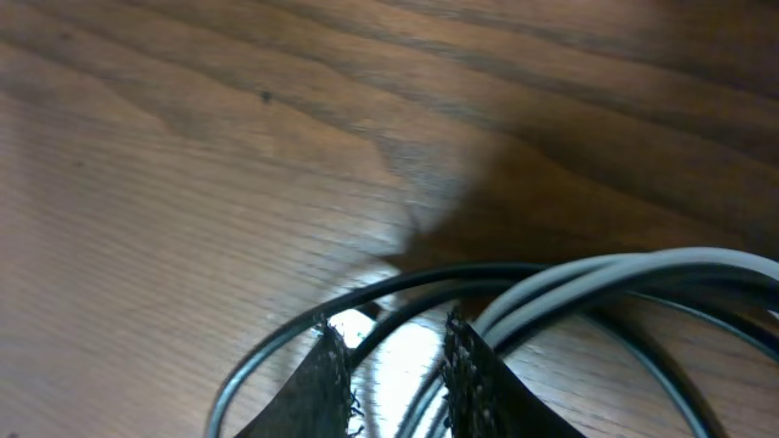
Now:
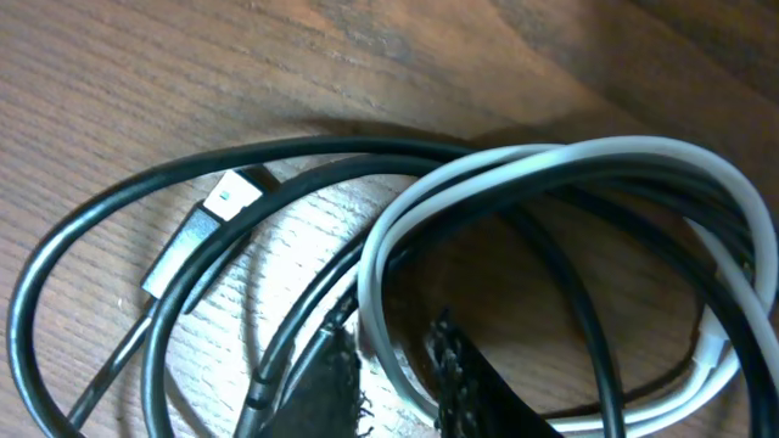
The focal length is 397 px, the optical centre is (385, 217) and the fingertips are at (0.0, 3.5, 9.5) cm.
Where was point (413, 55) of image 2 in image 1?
[470, 193]
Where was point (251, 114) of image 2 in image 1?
[350, 256]
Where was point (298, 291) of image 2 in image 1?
[409, 394]
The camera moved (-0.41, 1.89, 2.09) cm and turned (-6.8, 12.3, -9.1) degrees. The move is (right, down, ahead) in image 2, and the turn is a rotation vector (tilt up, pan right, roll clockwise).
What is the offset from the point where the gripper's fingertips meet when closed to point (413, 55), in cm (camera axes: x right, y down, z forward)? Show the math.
Same point in image 1: (470, 193)
Lens distortion: small
Corrected for the turn = (470, 193) rotated by (6.8, -12.3, 9.1) degrees = (391, 153)
Shift in y = 153 - 55 = 98 px
Pixels from centre = 153 - 217 = -64 px
Depth = (focal length * move down - pixels from centre * move ahead) / shift = (397 * 1.89 - (-64) * 2.09) / 98 = (750.33 - (-133.76)) / 98 = 884.09 / 98 = 9.0 cm
Right of the camera = (x - centre x) * depth / focal length = (413 - 385) * 9.0 / 397 = 0.6 cm
Down from the camera = (y - centre y) * depth / focal length = (55 - 217) * 9.0 / 397 = -3.7 cm
Offset = (right, down, depth) - fingertips = (0.6, -3.7, 9.0) - (0.0, 3.5, 9.5) = (0.6, -7.2, -0.5) cm
Between the fingers? no
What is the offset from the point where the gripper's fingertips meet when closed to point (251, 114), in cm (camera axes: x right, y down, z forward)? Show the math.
Same point in image 1: (350, 256)
Lens distortion: small
Corrected for the turn = (350, 256) rotated by (6.8, -12.3, 9.1) degrees = (259, 196)
Shift in y = 196 - 114 = 82 px
Pixels from centre = 196 - 217 = -21 px
Depth = (focal length * move down - pixels from centre * move ahead) / shift = (397 * 1.89 - (-21) * 2.09) / 82 = (750.33 - (-43.89)) / 82 = 794.22 / 82 = 9.7 cm
Right of the camera = (x - centre x) * depth / focal length = (251 - 385) * 9.7 / 397 = -3.3 cm
Down from the camera = (y - centre y) * depth / focal length = (114 - 217) * 9.7 / 397 = -2.5 cm
Offset = (right, down, depth) - fingertips = (-3.3, -2.5, 9.7) - (0.0, 3.5, 9.5) = (-3.3, -6.0, 0.2) cm
Between the fingers? no
